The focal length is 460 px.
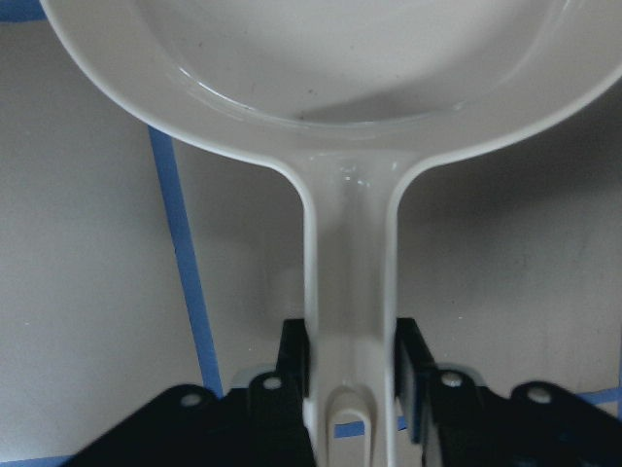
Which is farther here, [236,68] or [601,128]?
[601,128]

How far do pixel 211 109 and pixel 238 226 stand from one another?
67mm

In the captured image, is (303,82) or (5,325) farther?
(5,325)

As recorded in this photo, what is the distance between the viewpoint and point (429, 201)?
0.752 feet

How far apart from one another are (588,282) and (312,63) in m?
0.186

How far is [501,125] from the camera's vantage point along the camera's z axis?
156 millimetres

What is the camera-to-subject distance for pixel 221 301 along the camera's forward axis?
240 millimetres

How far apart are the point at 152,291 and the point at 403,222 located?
13.5 centimetres

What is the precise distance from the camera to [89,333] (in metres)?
0.242

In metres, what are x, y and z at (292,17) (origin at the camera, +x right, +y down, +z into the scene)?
(-0.011, -0.088, 0.187)

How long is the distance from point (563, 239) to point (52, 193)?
25.9 centimetres

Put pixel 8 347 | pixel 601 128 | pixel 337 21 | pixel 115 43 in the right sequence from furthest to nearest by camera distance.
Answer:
1. pixel 8 347
2. pixel 601 128
3. pixel 337 21
4. pixel 115 43

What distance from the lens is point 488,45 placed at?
18.9cm

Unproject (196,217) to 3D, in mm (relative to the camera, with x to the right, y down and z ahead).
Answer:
(-61, -7, 227)

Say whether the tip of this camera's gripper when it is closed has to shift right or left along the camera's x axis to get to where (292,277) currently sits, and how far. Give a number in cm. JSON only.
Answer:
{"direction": "left", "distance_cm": 2.5}

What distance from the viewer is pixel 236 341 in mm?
247

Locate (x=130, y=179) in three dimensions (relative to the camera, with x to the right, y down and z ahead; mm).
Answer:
(-91, -26, 221)

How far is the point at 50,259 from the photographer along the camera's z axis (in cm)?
23.0

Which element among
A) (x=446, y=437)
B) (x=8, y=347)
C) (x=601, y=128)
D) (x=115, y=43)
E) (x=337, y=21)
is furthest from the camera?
(x=8, y=347)

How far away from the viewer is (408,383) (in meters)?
0.130

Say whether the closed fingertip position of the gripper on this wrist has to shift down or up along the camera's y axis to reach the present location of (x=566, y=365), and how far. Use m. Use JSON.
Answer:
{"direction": "down", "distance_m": 0.037}

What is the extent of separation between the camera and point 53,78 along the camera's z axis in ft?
0.679

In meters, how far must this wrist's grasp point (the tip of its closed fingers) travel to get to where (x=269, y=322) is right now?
0.093

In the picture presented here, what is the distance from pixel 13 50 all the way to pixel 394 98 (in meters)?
0.172

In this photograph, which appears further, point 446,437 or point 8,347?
point 8,347

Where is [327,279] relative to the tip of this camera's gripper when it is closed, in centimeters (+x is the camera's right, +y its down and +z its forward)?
(-0.9, -2.3, -0.6)

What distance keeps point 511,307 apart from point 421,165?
0.137 meters
